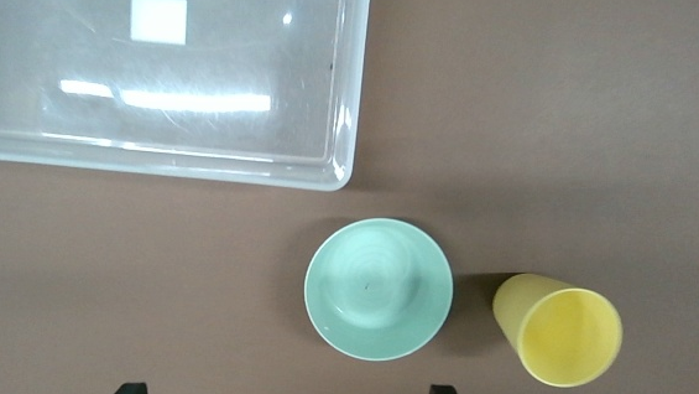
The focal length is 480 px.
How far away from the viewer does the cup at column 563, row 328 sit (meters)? 0.410
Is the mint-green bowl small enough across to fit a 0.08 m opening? no
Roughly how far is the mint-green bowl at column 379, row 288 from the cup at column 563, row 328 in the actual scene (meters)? 0.161
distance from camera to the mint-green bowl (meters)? 0.432
